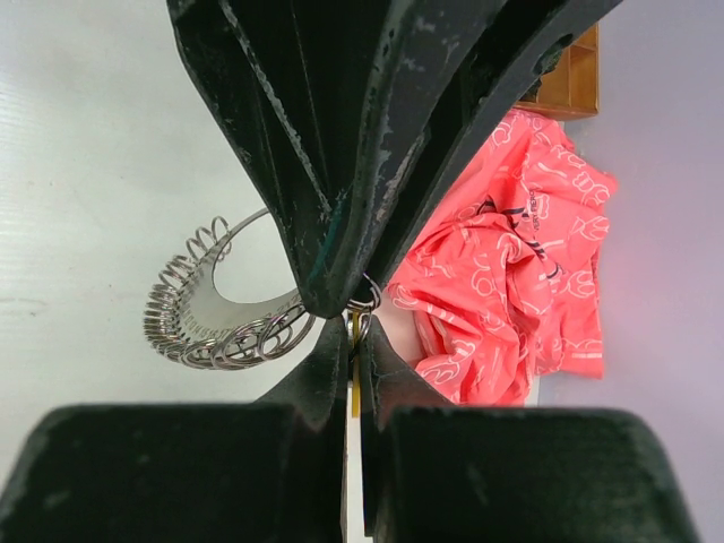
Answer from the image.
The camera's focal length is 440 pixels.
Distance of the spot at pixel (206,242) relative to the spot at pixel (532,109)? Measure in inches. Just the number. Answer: 16
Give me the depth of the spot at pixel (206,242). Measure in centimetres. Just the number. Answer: 33
